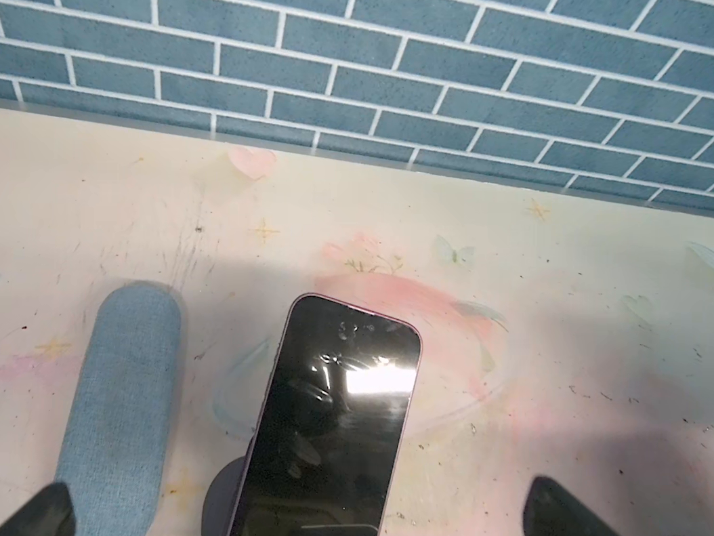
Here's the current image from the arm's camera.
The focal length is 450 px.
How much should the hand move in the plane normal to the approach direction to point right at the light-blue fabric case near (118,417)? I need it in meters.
0.105 left / 0.130 down
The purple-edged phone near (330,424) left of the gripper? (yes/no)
No
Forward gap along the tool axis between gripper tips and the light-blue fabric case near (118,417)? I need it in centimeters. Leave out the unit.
14.3
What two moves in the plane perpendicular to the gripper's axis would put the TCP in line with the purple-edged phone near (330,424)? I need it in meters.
0.020 right / 0.092 down
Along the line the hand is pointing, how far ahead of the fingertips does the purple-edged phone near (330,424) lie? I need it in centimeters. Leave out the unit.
10.2
